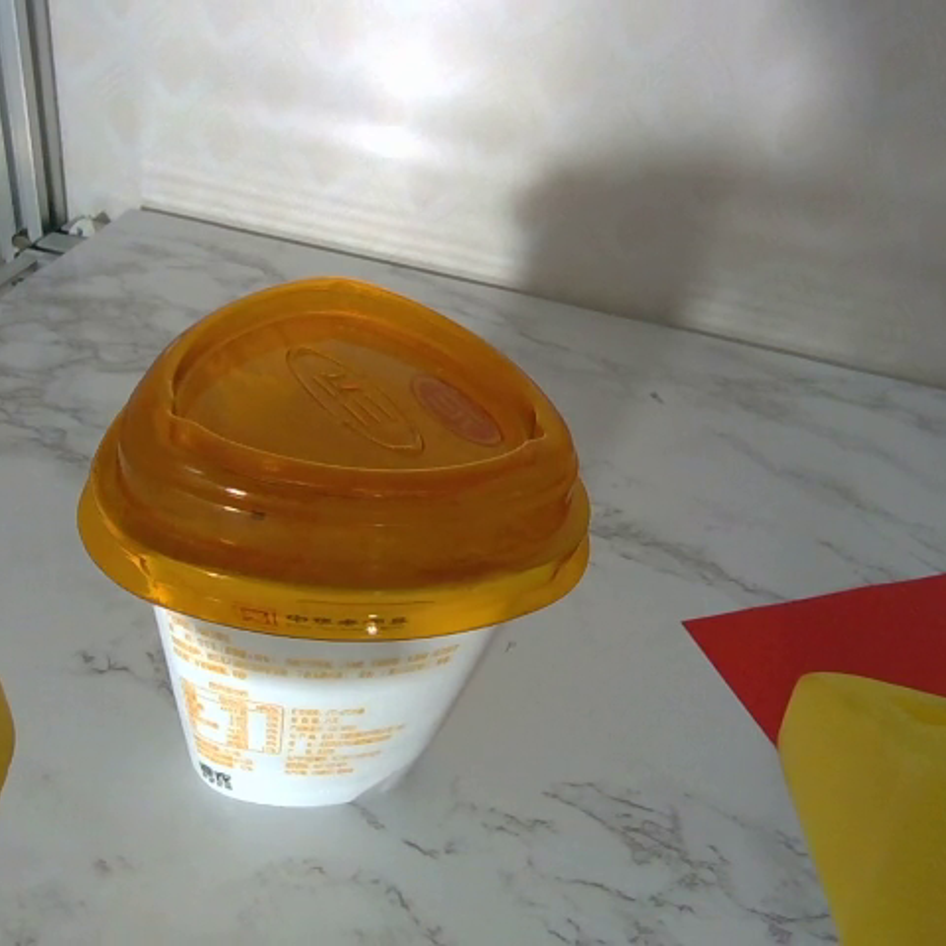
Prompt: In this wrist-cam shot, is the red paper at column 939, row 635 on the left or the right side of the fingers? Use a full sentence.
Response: In this image, the red paper at column 939, row 635 sits on the gripper's right.

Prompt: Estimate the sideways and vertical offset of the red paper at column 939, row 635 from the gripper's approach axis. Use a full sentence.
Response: The in-plane displacement from the gripper axis to the red paper at column 939, row 635 amounts to 0.204 metres to the right and 0.123 metres down.

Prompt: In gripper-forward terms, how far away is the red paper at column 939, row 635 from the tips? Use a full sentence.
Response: The fingertips would come level with the red paper at column 939, row 635 after a forward move of 0.155 metres.

